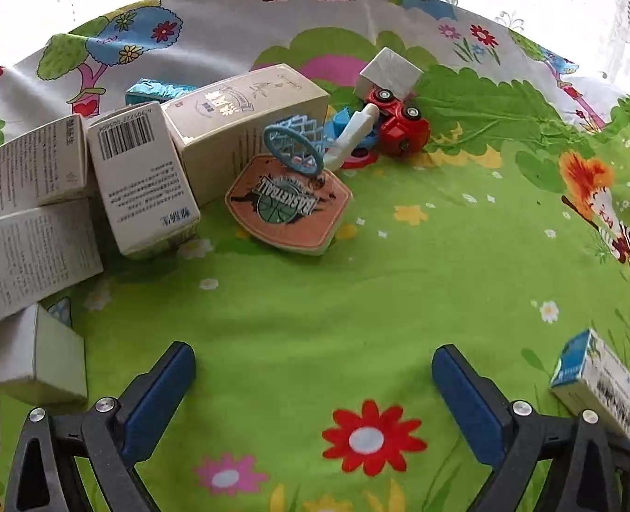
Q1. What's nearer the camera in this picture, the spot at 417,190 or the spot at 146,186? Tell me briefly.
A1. The spot at 146,186 is nearer the lens.

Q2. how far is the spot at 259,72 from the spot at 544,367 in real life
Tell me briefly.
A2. The distance is about 24.2 cm.

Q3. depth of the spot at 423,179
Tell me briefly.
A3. It's about 18.5 cm away.

